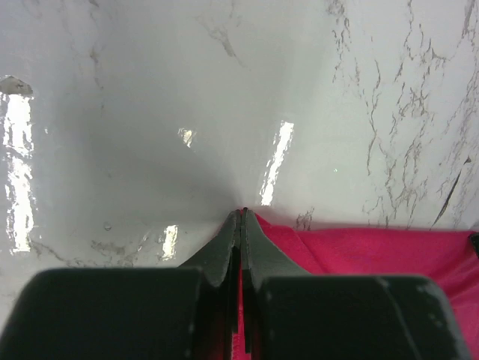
The approach depth from the fingertips to the red cloth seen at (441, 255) is about 0.037 m.
The lateral shift required before the jaws line up with the red cloth is 0.185 m right.
